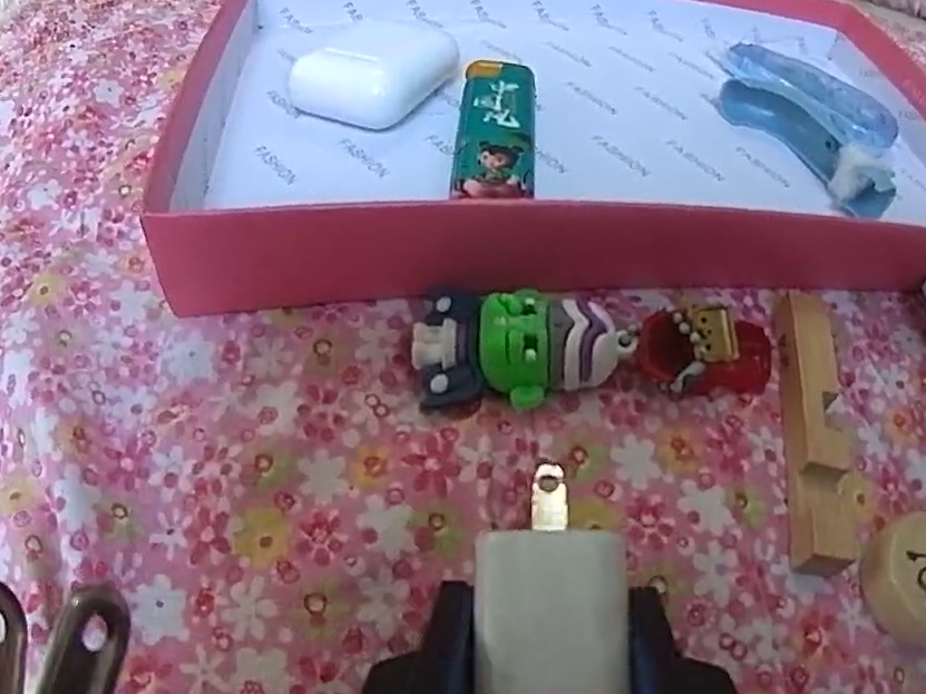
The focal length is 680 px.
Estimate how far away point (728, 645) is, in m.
0.127
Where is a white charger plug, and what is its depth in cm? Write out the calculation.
Pixel: (554, 631)
Endpoints: (475, 591), (626, 590)
Span in pixels = √((626 - 475)² + (591 - 590)²) = 151 px
Physical span ≈ 2.5 cm
Depth = focal length · physical span / span in pixels = 680 · 2.5 / 151 = 11.3 cm
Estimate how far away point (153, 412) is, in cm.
13.8
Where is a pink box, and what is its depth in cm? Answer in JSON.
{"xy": [244, 258], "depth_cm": 13.8}
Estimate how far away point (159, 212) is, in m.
0.133
